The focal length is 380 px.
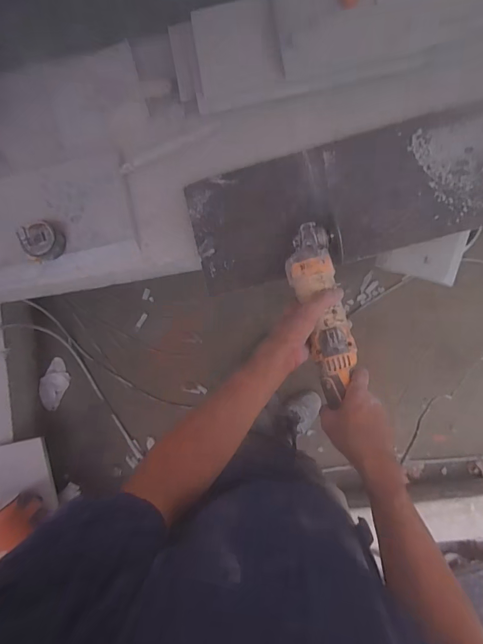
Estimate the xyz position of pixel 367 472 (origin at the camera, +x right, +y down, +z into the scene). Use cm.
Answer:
(15.6, 18.6, 47.1)

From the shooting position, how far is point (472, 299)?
4.520ft

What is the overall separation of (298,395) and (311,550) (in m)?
1.10

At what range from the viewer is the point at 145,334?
5.103 ft

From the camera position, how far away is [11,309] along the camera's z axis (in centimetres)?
137.8

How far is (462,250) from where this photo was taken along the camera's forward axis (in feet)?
3.56

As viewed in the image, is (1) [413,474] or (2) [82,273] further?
(1) [413,474]

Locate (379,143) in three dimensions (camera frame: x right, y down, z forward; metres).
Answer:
(0.246, -0.318, 0.677)

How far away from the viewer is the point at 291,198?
670 millimetres

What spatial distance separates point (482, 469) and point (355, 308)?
72.5 centimetres

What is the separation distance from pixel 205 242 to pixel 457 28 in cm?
55.4

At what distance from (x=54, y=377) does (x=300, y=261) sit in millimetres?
1339

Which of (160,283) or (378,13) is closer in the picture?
(378,13)

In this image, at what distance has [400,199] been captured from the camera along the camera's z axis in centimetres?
68.6

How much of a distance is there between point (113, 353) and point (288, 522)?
4.138ft

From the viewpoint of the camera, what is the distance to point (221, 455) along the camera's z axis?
454mm

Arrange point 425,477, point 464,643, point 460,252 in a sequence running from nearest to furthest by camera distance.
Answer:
point 464,643, point 460,252, point 425,477

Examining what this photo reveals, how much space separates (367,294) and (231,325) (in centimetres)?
91.0

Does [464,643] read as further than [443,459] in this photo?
No

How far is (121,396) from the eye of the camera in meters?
1.54

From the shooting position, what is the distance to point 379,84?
2.191 ft

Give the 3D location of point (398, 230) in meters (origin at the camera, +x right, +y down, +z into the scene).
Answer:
(0.287, -0.167, 0.693)

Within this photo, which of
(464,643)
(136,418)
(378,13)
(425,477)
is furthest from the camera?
(136,418)
